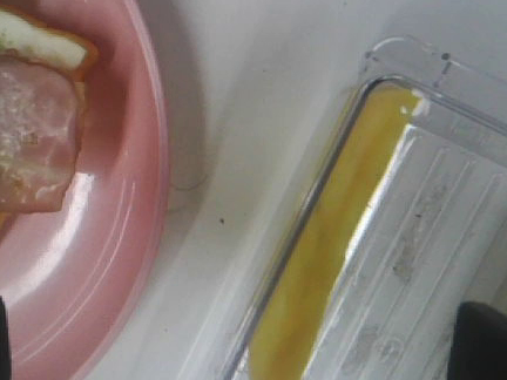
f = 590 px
Query: To get my fingers lined up with the pink plate at (68, 270), which way and how far do I move sideways?
Result: 0.06 m to the left.
Query: Estimate how much forward motion is left before the fingertips draw level with the pink plate at (68, 270).
Result: 0.08 m.
